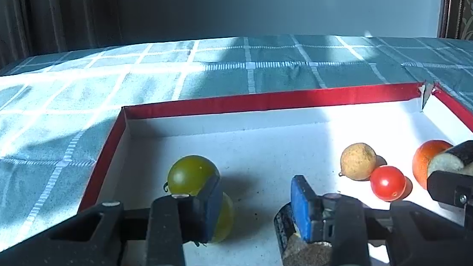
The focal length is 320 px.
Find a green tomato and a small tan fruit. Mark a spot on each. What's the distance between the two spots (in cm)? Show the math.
Green tomato: pixel (189, 174), depth ≈ 19.6 cm
Small tan fruit: pixel (359, 158), depth ≈ 22.2 cm
Difference in the image plane ≈ 11.8 cm
Depth difference = 22.2 - 19.6 = 2.6 cm
Total distance = √(difference in the image plane² + depth difference²) = √(11.8² + 2.6²) = 12.1 cm
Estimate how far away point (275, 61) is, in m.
0.474
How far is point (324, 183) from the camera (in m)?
0.231
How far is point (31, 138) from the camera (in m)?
0.279
